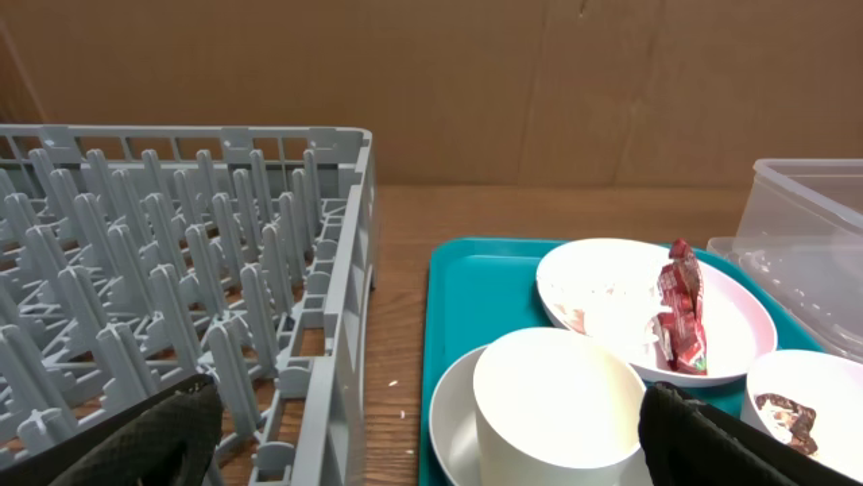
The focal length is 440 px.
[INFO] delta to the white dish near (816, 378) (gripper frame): Right 242 millimeters / down 123 millimeters / forward 137 millimeters.
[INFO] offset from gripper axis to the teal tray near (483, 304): Right 45 millimeters / down 144 millimeters.
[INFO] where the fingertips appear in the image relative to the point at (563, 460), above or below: Above.
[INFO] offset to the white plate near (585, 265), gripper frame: Right 149 millimeters / down 133 millimeters / forward 303 millimeters.
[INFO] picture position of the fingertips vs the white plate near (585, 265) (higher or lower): Lower.
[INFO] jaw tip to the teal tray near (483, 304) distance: 294 millimeters.
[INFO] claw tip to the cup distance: 120 millimeters.
